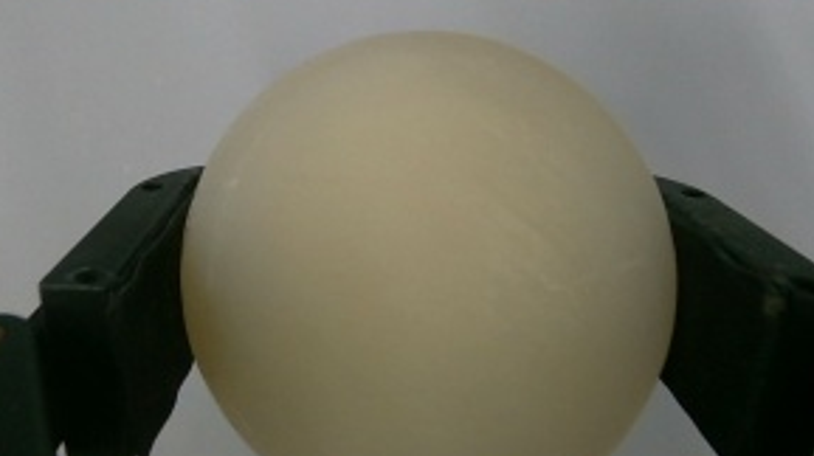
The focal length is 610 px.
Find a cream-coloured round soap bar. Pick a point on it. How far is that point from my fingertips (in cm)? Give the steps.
Where the fingertips would meet: pixel (399, 207), depth ≈ 11.2 cm
Cream-coloured round soap bar: pixel (429, 260), depth ≈ 7.0 cm
Forward = object depth - fingertip depth = 7.0 - 11.2 = -4.2 cm
Right of the fingertips ≈ 0.0 cm
Down from the fingertips ≈ 0.3 cm
Total distance = sqrt(forward^2 + right^2 + down^2) = sqrt((-4.2)^2 + 0.0^2 + 0.3^2) = 4.2 cm
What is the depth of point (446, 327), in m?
0.070
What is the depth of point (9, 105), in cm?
16.1
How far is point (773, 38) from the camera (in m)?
0.147
